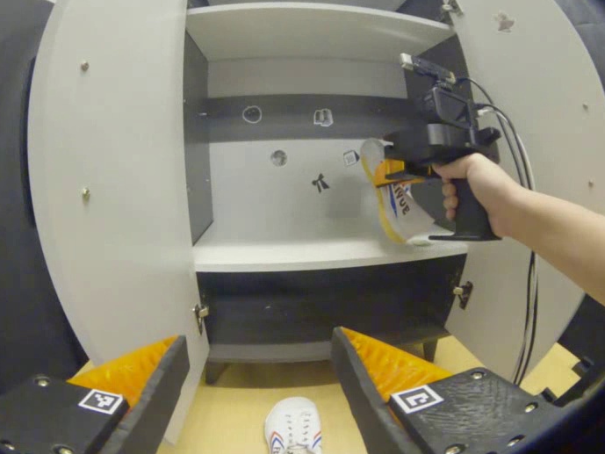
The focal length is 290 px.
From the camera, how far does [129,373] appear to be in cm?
9.1

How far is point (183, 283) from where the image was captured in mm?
346

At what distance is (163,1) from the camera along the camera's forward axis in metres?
0.204

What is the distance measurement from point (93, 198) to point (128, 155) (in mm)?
69

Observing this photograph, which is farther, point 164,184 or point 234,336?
point 234,336

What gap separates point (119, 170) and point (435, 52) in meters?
0.631

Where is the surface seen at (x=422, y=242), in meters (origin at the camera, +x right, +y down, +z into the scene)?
(0.208, 0.035, 0.453)

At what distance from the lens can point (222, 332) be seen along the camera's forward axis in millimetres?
514

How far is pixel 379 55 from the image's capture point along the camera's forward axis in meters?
0.533

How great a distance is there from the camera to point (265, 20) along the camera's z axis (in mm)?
359

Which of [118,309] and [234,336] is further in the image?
[234,336]

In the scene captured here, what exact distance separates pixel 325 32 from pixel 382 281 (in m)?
0.675

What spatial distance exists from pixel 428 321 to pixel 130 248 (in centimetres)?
54.8

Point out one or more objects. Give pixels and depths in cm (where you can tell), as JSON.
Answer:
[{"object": "white shoe", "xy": [395, 205]}, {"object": "shoe cabinet", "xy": [313, 255], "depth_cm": 43.0}, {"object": "floor", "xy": [224, 425]}, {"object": "cable", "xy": [533, 284]}]

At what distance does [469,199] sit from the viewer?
0.893 feet

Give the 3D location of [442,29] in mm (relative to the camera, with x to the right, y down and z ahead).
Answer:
(295, -406, 355)

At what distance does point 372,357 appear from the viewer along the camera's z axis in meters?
0.121

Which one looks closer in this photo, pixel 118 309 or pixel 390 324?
pixel 118 309
